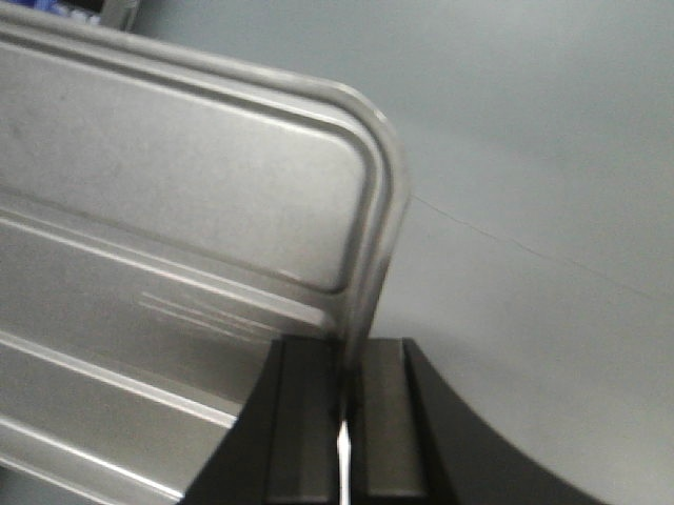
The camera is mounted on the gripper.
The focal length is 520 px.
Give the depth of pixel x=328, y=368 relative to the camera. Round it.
Close to 0.10 metres.

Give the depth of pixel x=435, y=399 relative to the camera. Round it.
Close to 0.09 metres.

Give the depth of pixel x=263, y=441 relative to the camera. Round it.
Close to 0.08 metres.

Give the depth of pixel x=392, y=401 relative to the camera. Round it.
Close to 0.10 metres.

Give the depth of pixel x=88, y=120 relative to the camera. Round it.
Close to 0.12 metres.

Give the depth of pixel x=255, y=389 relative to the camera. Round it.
Close to 0.10 metres.

